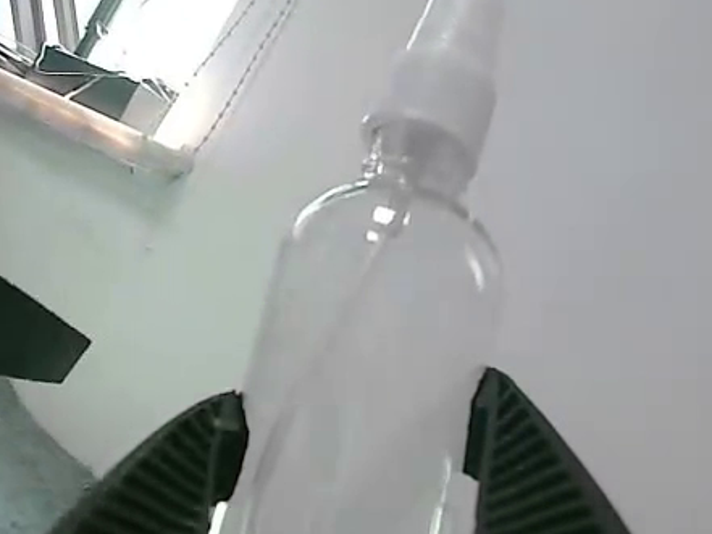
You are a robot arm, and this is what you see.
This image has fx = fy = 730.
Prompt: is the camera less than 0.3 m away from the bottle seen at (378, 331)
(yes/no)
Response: yes

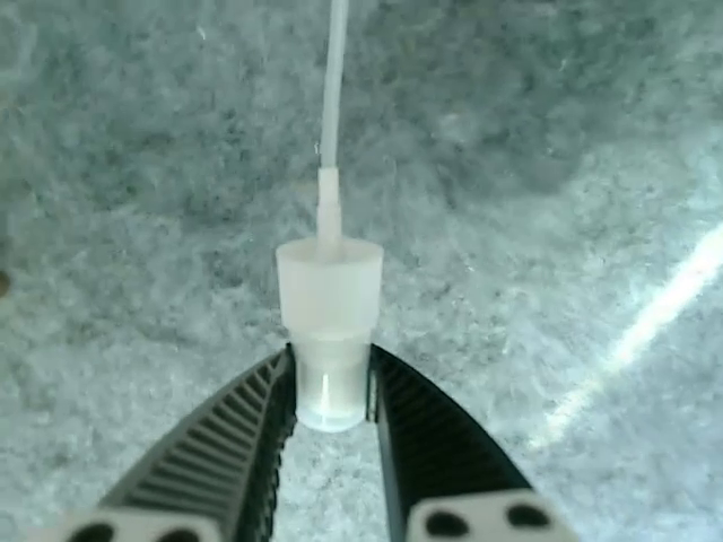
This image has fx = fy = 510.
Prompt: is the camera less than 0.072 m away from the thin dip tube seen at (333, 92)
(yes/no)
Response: no

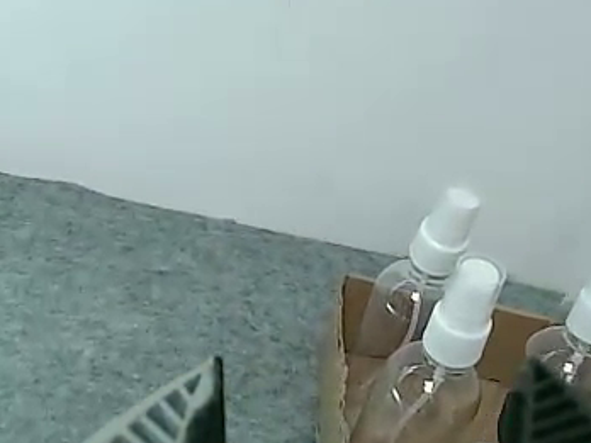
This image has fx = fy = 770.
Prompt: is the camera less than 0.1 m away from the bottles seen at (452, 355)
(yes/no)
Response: no

